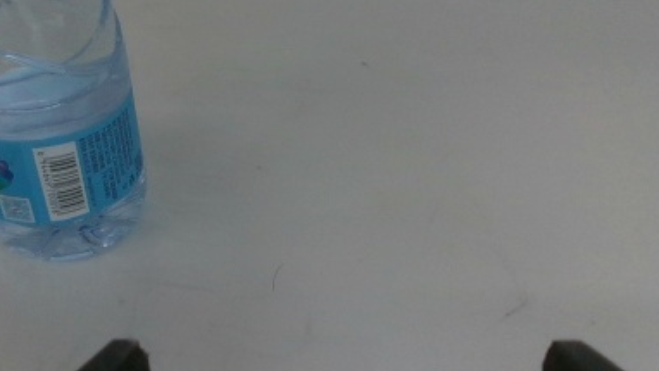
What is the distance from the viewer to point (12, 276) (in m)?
0.288

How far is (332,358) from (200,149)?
5.22 inches

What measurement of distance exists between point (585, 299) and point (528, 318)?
26 millimetres

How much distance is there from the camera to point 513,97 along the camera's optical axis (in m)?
0.406

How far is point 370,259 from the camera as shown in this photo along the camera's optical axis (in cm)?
30.6

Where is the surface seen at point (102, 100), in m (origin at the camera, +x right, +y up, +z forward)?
(-0.078, 0.029, 0.264)

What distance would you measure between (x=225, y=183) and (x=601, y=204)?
0.532ft

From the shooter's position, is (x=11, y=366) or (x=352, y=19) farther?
(x=352, y=19)

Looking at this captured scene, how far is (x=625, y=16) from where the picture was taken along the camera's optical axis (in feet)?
1.595

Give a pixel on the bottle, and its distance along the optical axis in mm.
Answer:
[33,80], 244 mm

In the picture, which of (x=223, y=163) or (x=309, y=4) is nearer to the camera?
(x=223, y=163)

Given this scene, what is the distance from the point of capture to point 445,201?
33.8 cm

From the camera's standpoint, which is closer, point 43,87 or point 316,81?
point 43,87

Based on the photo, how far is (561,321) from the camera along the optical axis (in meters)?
0.286

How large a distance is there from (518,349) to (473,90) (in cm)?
17.3

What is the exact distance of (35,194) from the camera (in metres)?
0.268

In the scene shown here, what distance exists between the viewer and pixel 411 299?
291 mm

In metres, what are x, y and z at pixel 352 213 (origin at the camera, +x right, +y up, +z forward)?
(0.010, -0.012, 0.328)
